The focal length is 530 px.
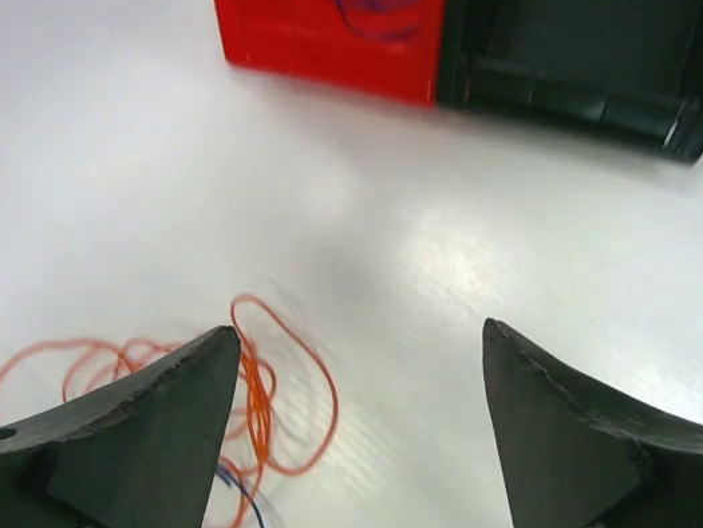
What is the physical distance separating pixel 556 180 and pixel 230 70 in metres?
0.202

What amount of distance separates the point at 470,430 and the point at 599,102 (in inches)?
6.30

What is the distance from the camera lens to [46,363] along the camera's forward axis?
12.82 inches

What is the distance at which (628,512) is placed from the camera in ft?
0.201

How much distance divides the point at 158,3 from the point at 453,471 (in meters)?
0.337

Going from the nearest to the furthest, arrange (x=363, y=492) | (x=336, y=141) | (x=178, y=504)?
(x=178, y=504) < (x=363, y=492) < (x=336, y=141)

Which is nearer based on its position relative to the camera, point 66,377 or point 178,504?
point 178,504

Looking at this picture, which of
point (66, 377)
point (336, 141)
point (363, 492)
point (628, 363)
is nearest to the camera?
point (628, 363)

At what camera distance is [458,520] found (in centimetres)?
24.5

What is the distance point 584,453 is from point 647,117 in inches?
7.46

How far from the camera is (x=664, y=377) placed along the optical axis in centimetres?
23.1

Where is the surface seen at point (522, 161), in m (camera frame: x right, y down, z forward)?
(0.088, -0.052, 0.266)

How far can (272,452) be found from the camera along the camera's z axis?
0.276m

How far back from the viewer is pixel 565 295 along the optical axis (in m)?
0.249

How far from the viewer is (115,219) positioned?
1.082 ft

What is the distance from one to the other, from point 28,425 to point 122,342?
24.7 cm

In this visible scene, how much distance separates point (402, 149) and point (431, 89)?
44 millimetres

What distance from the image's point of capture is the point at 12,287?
0.343m

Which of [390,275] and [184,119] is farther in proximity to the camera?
[184,119]

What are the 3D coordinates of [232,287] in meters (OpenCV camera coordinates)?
(-0.066, 0.013, 0.299)

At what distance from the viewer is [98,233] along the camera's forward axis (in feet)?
1.088

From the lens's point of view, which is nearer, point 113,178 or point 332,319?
point 332,319

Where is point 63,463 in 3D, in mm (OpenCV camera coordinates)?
(-37, 25, 69)
